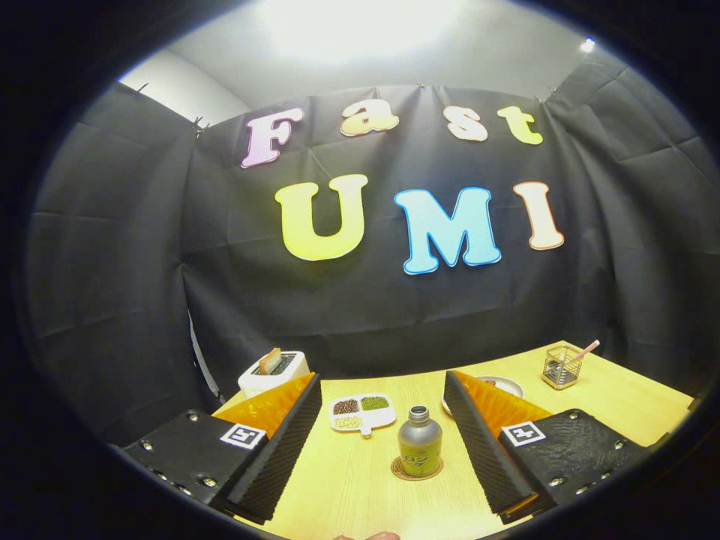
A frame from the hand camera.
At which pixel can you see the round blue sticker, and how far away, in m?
I can't spot any round blue sticker.
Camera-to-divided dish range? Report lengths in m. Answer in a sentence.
From where the picture was taken, the divided dish is about 0.484m away.
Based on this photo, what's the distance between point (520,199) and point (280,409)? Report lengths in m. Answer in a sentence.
Measured in 3D, the distance from point (520,199) to point (280,409) is 1.006m.
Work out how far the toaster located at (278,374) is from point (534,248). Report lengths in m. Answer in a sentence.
The straight-line distance between the toaster located at (278,374) and point (534,248) is 0.943m.
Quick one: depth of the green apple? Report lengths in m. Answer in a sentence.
I can't find the green apple in this picture.
